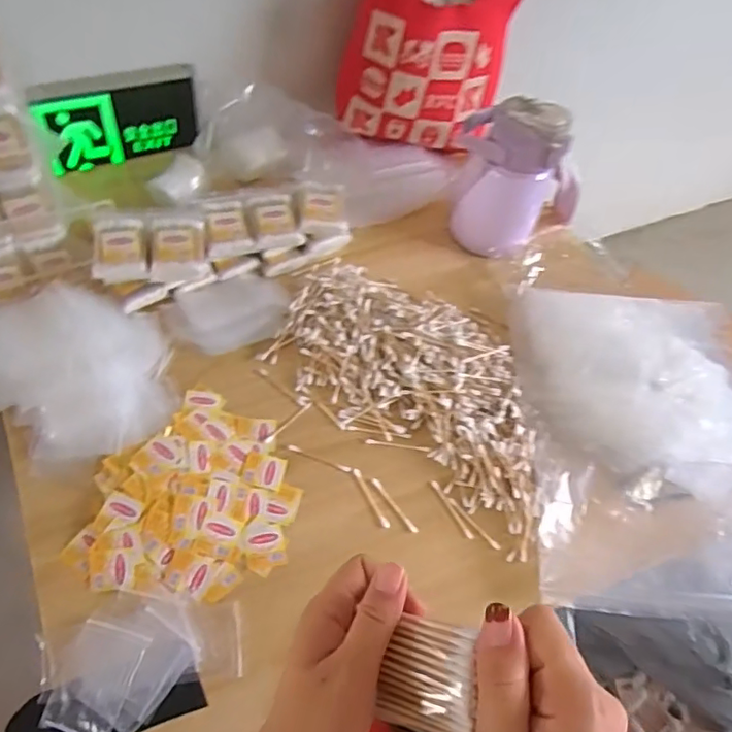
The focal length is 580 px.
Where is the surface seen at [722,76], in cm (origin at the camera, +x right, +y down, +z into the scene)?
(94.4, -75.8, 179.3)

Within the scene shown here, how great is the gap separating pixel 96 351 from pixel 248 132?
36.4 cm

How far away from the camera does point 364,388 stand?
26.01 inches

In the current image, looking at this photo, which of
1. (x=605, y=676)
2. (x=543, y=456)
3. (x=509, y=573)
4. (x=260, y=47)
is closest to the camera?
(x=509, y=573)

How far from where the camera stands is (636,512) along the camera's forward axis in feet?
1.987

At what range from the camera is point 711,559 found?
0.580 metres

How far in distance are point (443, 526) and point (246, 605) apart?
0.699 ft

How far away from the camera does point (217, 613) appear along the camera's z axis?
20.01 inches

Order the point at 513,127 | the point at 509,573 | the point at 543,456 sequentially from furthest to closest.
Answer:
the point at 513,127 > the point at 543,456 > the point at 509,573

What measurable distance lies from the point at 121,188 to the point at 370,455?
54.1 cm

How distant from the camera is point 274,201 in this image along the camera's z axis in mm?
734

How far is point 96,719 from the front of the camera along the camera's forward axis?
17.31 inches

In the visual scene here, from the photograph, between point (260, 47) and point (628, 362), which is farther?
point (260, 47)

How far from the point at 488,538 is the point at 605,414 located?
0.185 metres

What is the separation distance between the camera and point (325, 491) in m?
0.593

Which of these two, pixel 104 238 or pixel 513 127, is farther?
pixel 513 127

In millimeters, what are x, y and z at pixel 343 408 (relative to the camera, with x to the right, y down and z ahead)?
(-27, 51, 653)

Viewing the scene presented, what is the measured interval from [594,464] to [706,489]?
0.119 meters

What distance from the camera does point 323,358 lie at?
2.208 ft

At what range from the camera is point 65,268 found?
0.668 meters

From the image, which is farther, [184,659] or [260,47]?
[260,47]

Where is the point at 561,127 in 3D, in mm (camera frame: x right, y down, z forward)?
(207, -253, 700)

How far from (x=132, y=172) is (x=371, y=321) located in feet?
1.405
